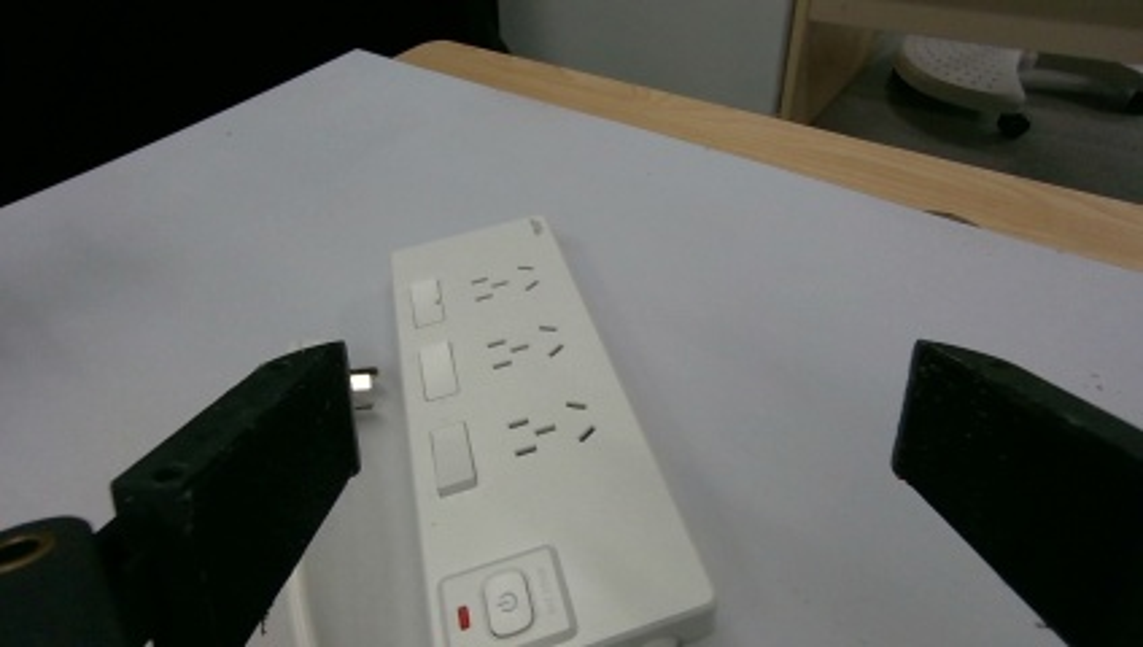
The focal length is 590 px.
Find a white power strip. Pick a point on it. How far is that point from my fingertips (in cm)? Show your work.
Where the fingertips would meet: pixel (616, 357), depth ≈ 11.2 cm
White power strip: pixel (562, 559), depth ≈ 18.3 cm
Forward = object depth − fingertip depth = 18.3 − 11.2 = 7.1 cm
Right of the fingertips ≈ -1.1 cm
Down from the fingertips ≈ 6.8 cm
Straight-line distance = √(forward² + right² + down²) = √(7.1² + (-1.1)² + 6.8²) = 9.9 cm
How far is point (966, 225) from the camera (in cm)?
31.2
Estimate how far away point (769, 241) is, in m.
0.319
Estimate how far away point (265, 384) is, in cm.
7.9
